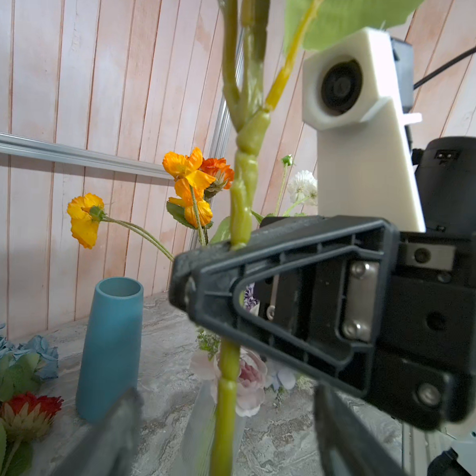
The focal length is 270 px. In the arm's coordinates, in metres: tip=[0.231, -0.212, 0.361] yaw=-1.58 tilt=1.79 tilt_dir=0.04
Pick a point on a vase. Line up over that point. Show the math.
Vase: pixel (111, 348)
Going straight down, the gripper lands at: (223, 399)
Error right in the picture ≈ -0.131 m
Error up in the picture ≈ 0.286 m
Picture right, in the arm's axes = (cos(yaw), sin(yaw)) = (cos(-1.58), sin(-1.58)) = (-0.009, -1.000)
Picture up, in the arm's axes = (-sin(yaw), cos(yaw)) = (1.000, -0.009)
Move = error right × picture right + error up × picture up = -0.131 × (-0.009, -1.000) + 0.286 × (1.000, -0.009) = (0.287, 0.128) m
Goal = tip + move = (0.231, -0.212) + (0.287, 0.128) = (0.518, -0.084) m
Length of the move = √(0.287² + 0.128²) = 0.314 m
Lined up already (within 0.02 m)? 0.314 ≥ 0.02, so no
